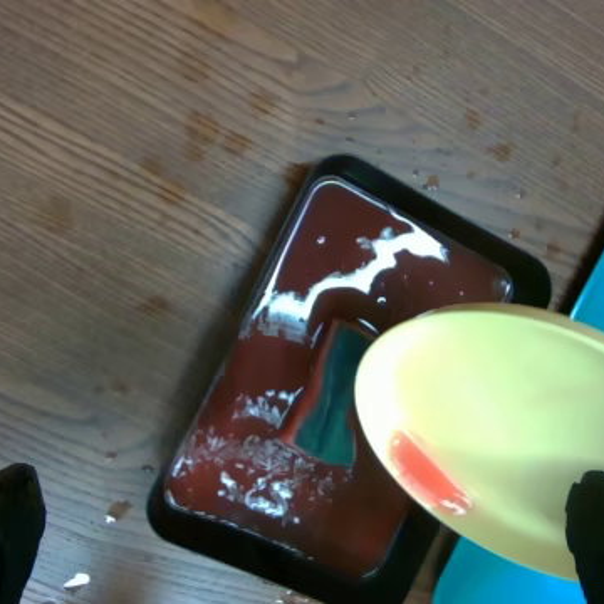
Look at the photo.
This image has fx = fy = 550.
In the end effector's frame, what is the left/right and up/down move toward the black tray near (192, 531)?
left 7.8 centimeters, down 22.9 centimeters
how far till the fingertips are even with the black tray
approximately 19.2 centimeters
